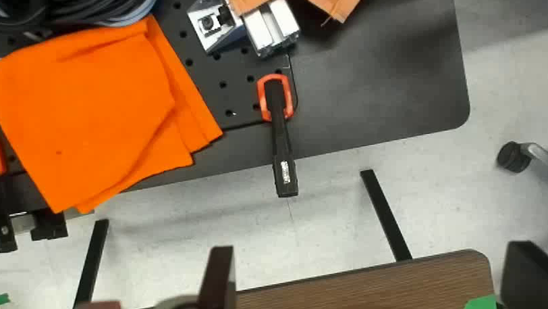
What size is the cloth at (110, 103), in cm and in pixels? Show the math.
Physical span ~ 17.0 cm
Opposite edges: (14, 151), (183, 68)
Apparent span = sqrt((183 - 14)**2 + (151 - 68)**2) = 188 px
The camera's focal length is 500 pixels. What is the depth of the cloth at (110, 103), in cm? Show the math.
Depth = focal length * physical span / apparent span = 500 * 17.0 / 188 = 45.2 cm
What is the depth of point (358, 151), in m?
1.247
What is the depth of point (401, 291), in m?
0.525
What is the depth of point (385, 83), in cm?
46.3
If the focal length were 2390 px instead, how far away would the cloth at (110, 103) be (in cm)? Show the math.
Depth = focal length * physical span / apparent span = 2390 * 17.0 / 188 = 216.1 cm
